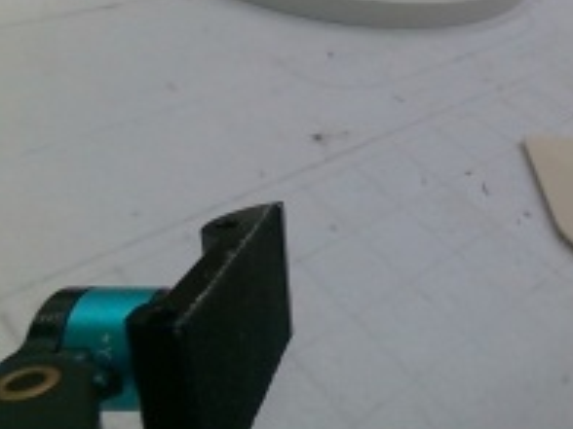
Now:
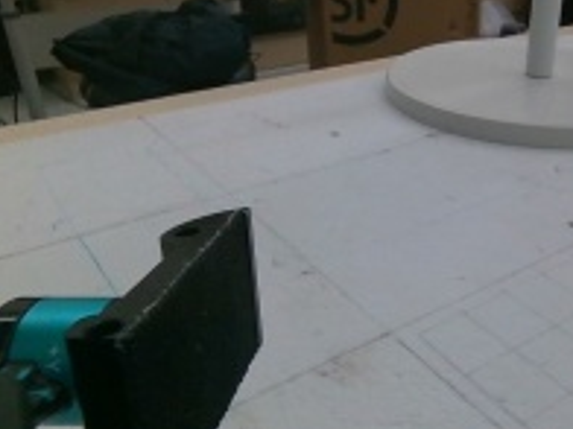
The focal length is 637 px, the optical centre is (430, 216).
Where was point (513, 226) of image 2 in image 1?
[238, 135]
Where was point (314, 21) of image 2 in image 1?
out of view
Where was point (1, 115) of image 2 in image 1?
out of view
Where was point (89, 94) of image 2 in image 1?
out of view
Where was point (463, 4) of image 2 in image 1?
out of view
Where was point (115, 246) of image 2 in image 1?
out of view
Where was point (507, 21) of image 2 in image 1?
out of view
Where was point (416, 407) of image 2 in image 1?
out of view
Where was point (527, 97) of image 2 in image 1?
out of view
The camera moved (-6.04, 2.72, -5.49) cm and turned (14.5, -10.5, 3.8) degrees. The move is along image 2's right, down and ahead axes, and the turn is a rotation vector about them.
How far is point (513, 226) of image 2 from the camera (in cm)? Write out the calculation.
In image 1: (238, 135)
Lens distortion: small
Without the rotation = (238, 135) rotated by (-14.5, 10.5, -3.8) degrees = (361, 306)
Disparity in x = 361 - 513 = -152 px
Pixels from centre = 361 - 430 = -69 px
Depth = (focal length * move right - pixels from centre * move ahead) / disparity = (637 * (-6.04) - (-69) * (-5.49)) / (-152) = (-3847.48 - 378.81) / (-152) = -4226.29 / (-152) = 27.8 cm
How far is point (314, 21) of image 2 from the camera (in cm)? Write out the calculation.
In image 1: out of view, so can't triangulate
Depth by eye ~ 194.3 cm
